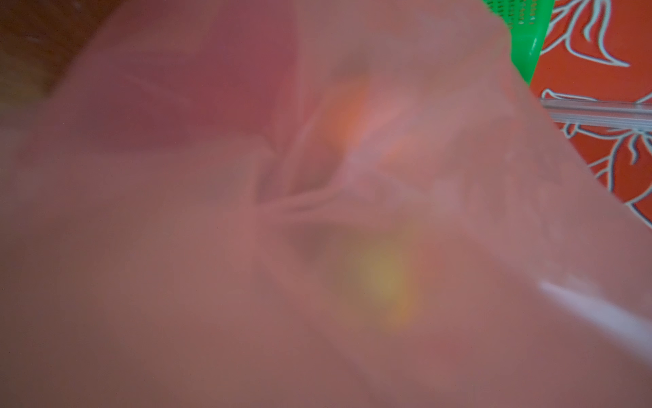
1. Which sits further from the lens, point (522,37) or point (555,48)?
Point (555,48).
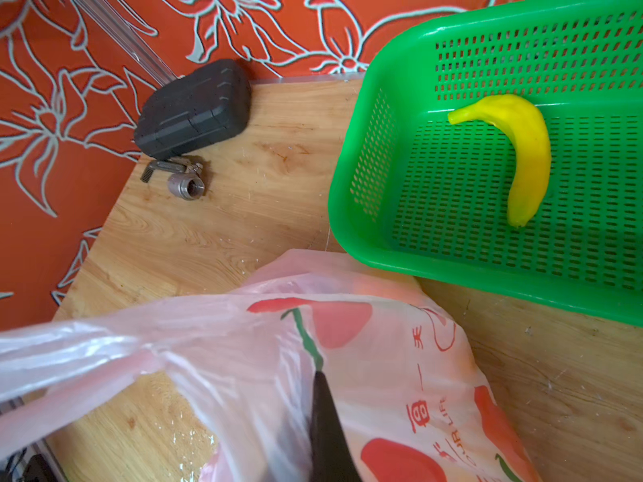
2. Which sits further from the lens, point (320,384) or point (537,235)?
Point (537,235).
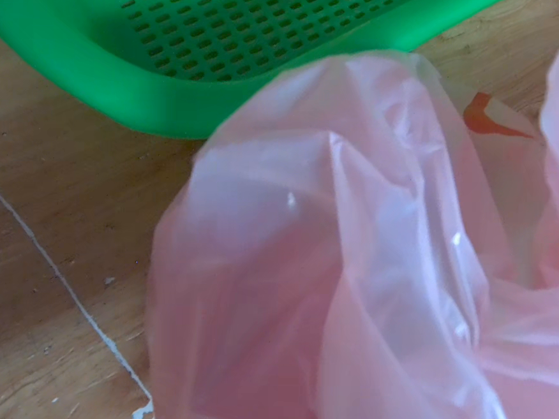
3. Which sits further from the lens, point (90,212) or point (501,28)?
Point (501,28).
